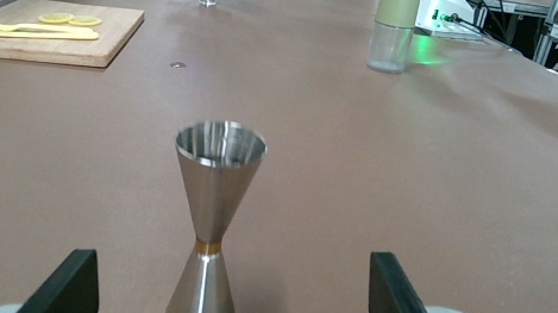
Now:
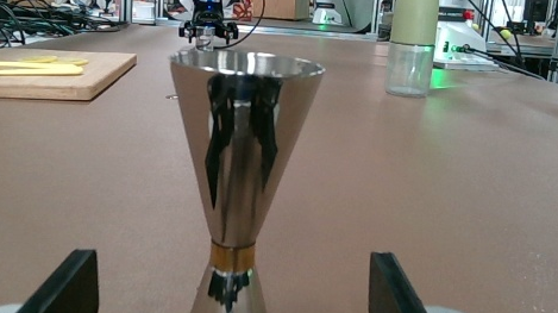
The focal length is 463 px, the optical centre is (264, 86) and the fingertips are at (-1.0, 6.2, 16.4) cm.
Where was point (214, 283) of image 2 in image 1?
[196, 263]
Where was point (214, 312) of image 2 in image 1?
[193, 286]
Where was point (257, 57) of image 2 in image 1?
[229, 130]
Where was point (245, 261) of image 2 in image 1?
[216, 250]
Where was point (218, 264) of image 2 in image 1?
[198, 250]
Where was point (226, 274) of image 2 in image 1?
[203, 257]
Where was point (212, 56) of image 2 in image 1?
[200, 133]
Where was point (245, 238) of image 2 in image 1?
[216, 235]
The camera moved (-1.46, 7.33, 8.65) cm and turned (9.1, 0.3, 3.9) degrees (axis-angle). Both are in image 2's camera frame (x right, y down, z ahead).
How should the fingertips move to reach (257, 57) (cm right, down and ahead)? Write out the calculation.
In image 1: (229, 130)
Lens distortion: small
Without the rotation = (229, 130) rotated by (-9.1, -0.3, -3.9) degrees = (231, 208)
Parallax in y = 208 − 57 = 151 px
Pixels from centre = 208 − 86 = 122 px
Depth = (focal length × move down − pixels from centre × move ahead) / parallax = (463 × 7.33 − 122 × 8.65) / 151 = (3393.79 − 1055.3) / 151 = 2338.49 / 151 = 15.5 cm
Right of the camera = (x − centre x) × depth / focal length = (257 − 264) × 15.5 / 463 = -0.2 cm
Down from the camera = (y − centre y) × depth / focal length = (57 − 86) × 15.5 / 463 = -1.0 cm
From the fingertips = (right, down, depth) − fingertips = (-0.2, -1.0, 15.5) − (-1.0, 6.2, 16.4) = (0.8, -7.2, -0.9) cm
Between the fingers? no
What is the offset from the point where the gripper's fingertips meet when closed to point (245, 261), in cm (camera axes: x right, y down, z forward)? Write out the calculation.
In image 1: (216, 250)
Lens distortion: small
Without the rotation = (216, 250) rotated by (-9.1, -0.3, -3.9) degrees = (225, 342)
Parallax in y = 342 − 261 = 81 px
Pixels from centre = 342 − 86 = 256 px
Depth = (focal length × move down − pixels from centre × move ahead) / parallax = (463 × 7.33 − 256 × 8.65) / 81 = (3393.79 − 2214.4) / 81 = 1179.39 / 81 = 14.6 cm
Right of the camera = (x − centre x) × depth / focal length = (245 − 264) × 14.6 / 463 = -0.6 cm
Down from the camera = (y − centre y) × depth / focal length = (261 − 86) × 14.6 / 463 = 5.5 cm
From the fingertips = (right, down, depth) − fingertips = (-0.6, 5.5, 14.6) − (-1.0, 6.2, 16.4) = (0.4, -0.7, -1.8) cm
Between the fingers? yes
